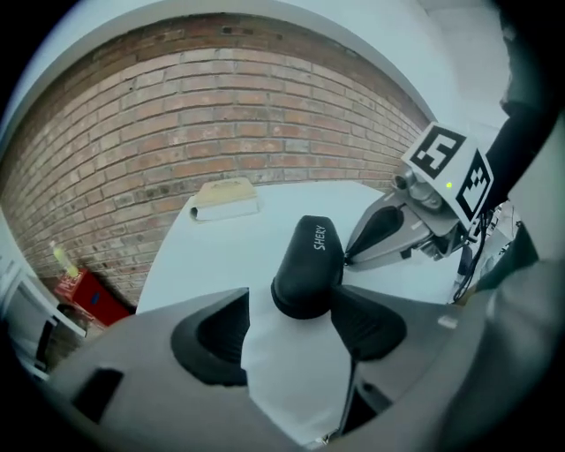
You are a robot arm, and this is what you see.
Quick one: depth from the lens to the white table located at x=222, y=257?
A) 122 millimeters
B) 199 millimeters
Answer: B
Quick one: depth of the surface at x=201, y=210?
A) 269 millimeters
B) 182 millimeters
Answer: A
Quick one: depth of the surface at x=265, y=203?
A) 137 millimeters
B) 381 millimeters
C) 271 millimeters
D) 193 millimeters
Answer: B
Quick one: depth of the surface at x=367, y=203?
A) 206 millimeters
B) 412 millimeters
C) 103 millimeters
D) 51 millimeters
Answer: B
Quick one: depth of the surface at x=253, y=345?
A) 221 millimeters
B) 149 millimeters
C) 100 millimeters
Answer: C
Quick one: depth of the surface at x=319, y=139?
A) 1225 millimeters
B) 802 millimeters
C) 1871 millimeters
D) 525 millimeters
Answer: D
